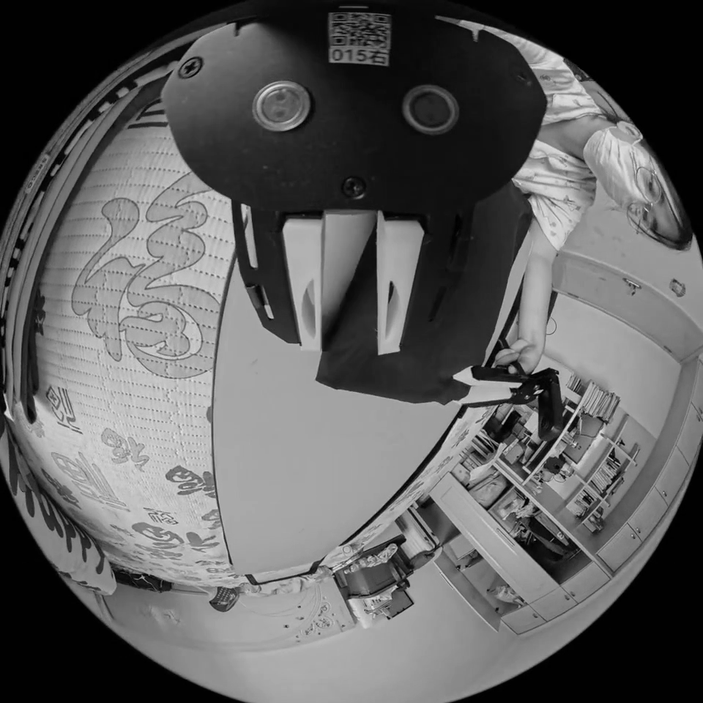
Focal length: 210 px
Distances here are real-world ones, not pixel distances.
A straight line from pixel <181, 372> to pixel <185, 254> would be 10 centimetres long.
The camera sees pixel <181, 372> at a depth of 14 centimetres.
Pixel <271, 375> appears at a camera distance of 18 centimetres.
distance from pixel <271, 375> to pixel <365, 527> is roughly 78 centimetres
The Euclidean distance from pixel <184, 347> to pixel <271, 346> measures 8 centimetres.
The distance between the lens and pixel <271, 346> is 17 centimetres.
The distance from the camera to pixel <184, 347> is 14 centimetres.
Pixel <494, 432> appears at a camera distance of 174 centimetres.
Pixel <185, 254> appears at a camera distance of 11 centimetres.
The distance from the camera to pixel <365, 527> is 60 centimetres.
